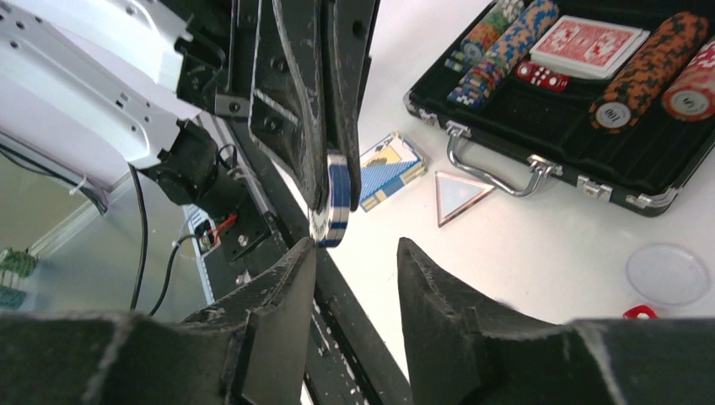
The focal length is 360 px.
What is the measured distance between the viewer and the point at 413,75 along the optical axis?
532 millimetres

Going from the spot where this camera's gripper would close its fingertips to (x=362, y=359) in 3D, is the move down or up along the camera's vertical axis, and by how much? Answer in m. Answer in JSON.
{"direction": "down", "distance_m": 0.135}

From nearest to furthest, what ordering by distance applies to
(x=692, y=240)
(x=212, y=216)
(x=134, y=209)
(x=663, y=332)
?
(x=663, y=332) → (x=692, y=240) → (x=212, y=216) → (x=134, y=209)

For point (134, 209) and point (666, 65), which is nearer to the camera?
point (666, 65)

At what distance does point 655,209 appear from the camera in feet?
0.951

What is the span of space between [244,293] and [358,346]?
296 mm

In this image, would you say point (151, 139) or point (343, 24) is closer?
point (343, 24)

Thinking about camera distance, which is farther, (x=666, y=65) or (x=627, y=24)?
(x=627, y=24)

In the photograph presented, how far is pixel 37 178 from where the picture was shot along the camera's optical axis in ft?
2.224

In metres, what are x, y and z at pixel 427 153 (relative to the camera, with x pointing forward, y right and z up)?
(0.447, 0.082, 0.060)

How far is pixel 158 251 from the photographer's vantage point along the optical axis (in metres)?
0.572

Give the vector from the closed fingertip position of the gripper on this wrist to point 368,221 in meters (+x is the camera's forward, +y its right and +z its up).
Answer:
(0.282, 0.010, -0.005)

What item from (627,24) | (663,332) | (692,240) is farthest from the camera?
(627,24)

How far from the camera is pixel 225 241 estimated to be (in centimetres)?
50.4

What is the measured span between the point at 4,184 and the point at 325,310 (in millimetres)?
686

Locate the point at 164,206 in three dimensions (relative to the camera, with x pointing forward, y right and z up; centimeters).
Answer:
(63.1, -34.2, -0.6)

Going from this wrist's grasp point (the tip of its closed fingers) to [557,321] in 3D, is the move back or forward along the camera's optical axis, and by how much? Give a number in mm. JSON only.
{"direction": "forward", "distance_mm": 150}

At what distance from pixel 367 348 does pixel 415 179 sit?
7.74 inches

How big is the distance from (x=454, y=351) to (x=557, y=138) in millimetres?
372

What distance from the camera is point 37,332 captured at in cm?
3.3

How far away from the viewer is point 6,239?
718mm

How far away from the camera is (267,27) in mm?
165

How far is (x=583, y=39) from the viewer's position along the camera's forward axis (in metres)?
0.396

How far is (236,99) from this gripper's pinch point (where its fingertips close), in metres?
0.102

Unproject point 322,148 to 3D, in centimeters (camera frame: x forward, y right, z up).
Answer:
(13.8, -1.4, 2.1)

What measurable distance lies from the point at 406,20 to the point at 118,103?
0.452 m

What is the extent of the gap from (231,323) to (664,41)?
44.2 cm
